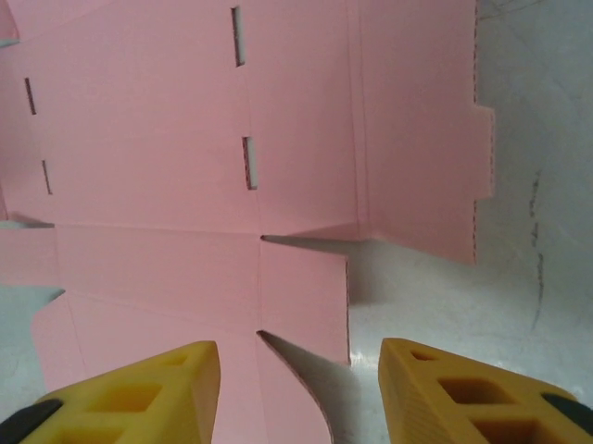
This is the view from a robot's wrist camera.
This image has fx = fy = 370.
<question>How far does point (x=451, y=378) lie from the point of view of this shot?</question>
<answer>7.0 centimeters</answer>
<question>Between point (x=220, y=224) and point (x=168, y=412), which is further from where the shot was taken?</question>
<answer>point (x=220, y=224)</answer>
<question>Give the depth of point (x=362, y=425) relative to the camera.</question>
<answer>13.9 centimeters</answer>
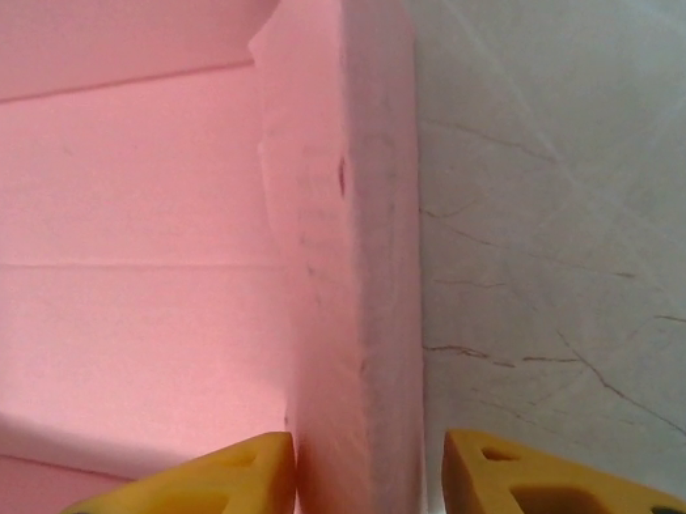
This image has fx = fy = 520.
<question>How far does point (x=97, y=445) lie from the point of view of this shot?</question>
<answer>13.7 centimeters</answer>
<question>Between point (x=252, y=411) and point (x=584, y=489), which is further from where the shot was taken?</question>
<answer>point (x=252, y=411)</answer>
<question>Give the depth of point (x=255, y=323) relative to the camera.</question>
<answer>11.4 centimeters</answer>
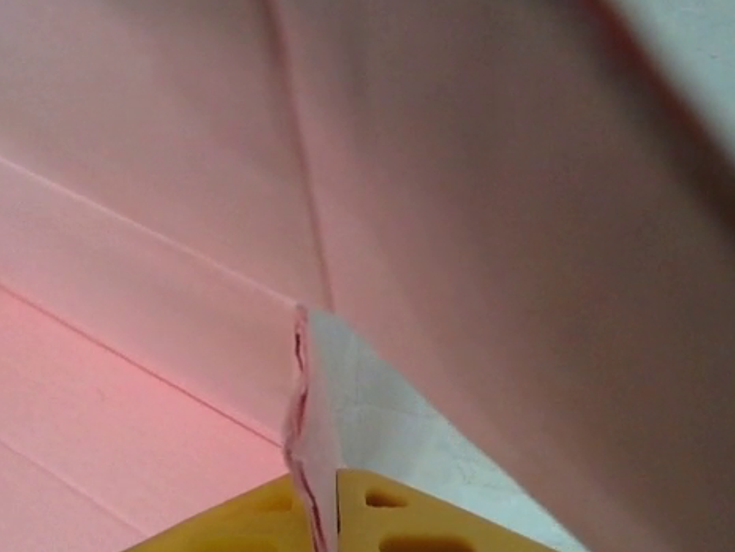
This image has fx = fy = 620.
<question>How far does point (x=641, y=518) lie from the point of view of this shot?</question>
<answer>19.6 centimeters</answer>
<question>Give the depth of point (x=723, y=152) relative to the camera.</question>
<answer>22.4 centimeters</answer>
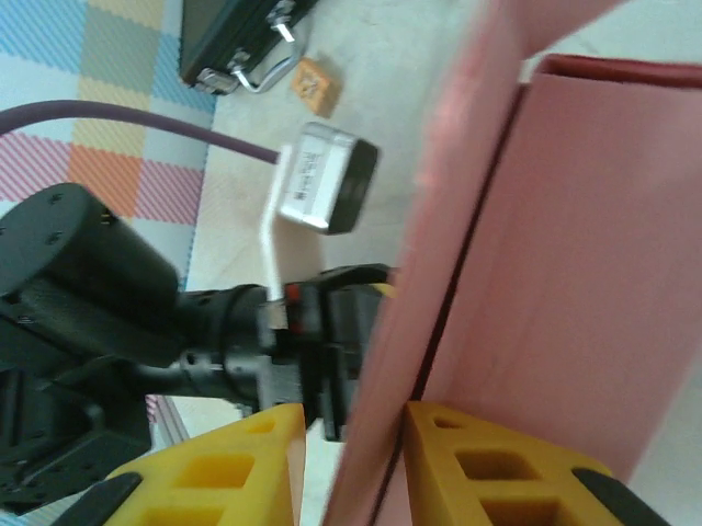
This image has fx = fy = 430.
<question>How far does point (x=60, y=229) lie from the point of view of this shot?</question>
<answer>15.6 centimeters</answer>
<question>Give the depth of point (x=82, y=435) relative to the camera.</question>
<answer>19.8 centimeters</answer>
